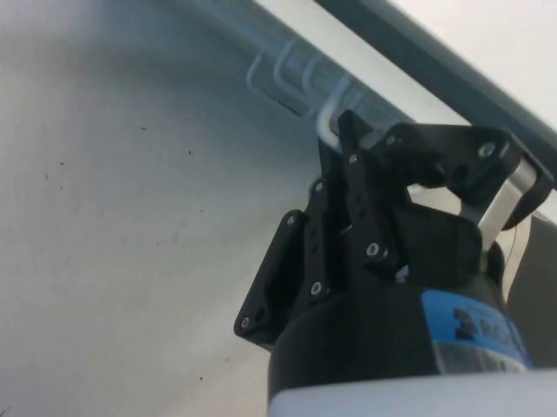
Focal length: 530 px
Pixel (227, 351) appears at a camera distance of twenty-three inches.
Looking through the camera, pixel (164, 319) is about twenty-two inches away.
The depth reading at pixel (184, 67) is nineteen inches.
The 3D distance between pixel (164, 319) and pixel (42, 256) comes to five inches.
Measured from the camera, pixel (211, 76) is nineteen inches away.
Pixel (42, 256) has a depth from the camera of twenty inches.
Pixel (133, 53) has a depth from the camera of eighteen inches.
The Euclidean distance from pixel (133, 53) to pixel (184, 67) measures two inches.
